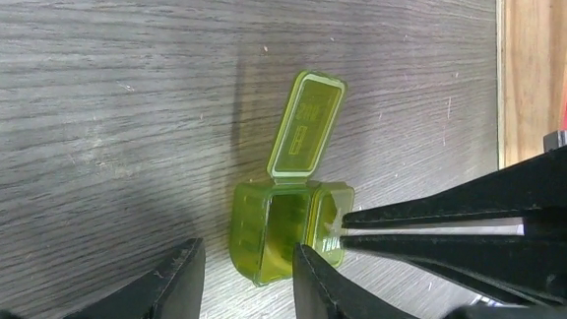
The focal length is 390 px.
the olive-green pill case at <277, 233> fingertip range: 1.8 cm
